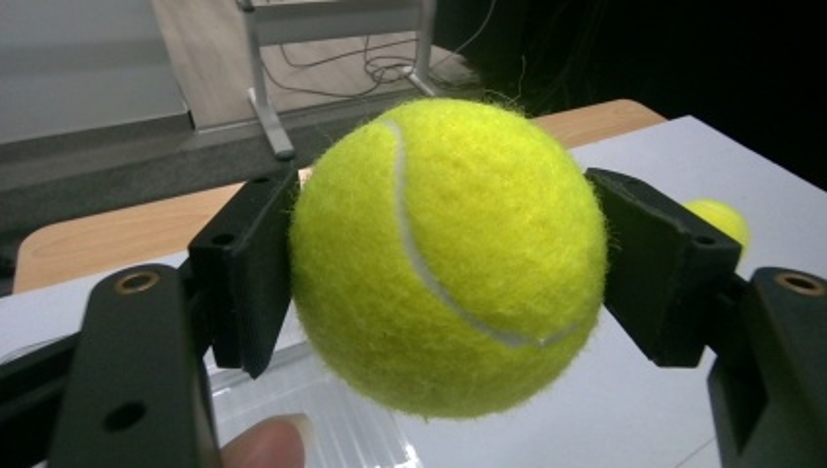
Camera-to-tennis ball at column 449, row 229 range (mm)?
around 75 millimetres
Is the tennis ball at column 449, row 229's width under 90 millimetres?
yep
